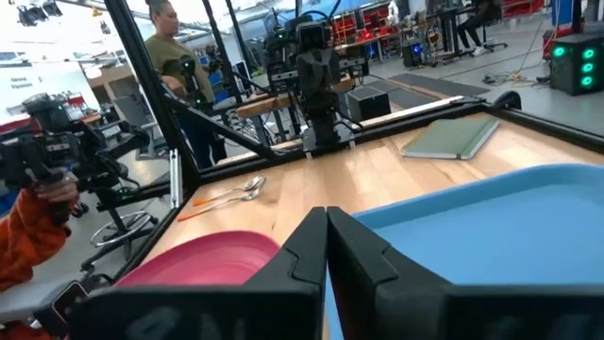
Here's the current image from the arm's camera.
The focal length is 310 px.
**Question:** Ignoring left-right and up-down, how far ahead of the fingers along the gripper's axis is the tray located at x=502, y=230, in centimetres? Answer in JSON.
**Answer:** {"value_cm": 19.8}

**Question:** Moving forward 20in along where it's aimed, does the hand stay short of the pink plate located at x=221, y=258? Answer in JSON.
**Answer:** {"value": false}

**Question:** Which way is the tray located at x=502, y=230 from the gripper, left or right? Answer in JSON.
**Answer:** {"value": "right"}

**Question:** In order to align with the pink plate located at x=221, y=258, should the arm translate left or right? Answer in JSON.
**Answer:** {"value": "left"}

